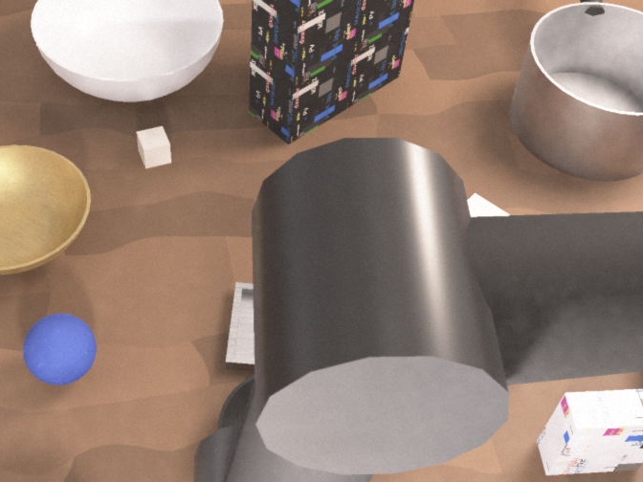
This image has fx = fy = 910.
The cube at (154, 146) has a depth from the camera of 34.3 inches.
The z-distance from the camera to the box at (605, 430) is 26.2 inches.
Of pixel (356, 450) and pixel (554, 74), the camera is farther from pixel (554, 74).
